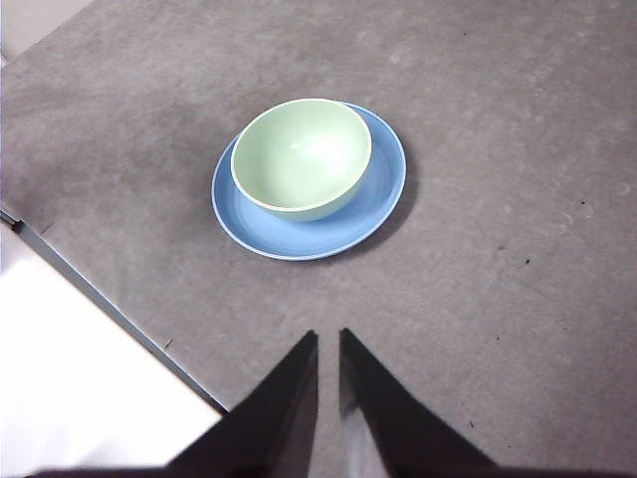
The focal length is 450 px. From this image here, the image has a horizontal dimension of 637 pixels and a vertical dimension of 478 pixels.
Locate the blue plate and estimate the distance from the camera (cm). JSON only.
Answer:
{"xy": [382, 183], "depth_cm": 44.7}

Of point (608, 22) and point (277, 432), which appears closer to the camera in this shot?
point (277, 432)

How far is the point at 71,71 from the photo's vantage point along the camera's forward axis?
64.2cm

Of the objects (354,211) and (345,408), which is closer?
(345,408)

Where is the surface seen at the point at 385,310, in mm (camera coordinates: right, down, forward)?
(52, 63, 390)

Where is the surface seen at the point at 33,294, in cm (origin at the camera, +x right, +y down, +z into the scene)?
(-30.0, 5.8, 46.1)

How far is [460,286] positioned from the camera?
0.392 metres

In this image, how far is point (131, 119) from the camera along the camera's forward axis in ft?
1.868

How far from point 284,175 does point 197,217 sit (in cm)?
10.3

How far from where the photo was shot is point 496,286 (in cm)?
38.7

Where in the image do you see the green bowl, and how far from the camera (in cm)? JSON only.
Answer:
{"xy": [302, 157], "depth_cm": 47.4}

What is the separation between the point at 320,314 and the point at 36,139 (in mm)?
454

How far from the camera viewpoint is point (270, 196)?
448mm

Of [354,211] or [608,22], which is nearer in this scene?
[354,211]

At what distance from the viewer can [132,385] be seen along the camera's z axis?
39.5cm

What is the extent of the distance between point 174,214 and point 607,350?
16.53 inches

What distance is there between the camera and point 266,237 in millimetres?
437

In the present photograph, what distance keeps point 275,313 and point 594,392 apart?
26.1 centimetres

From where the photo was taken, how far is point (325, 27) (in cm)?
60.1
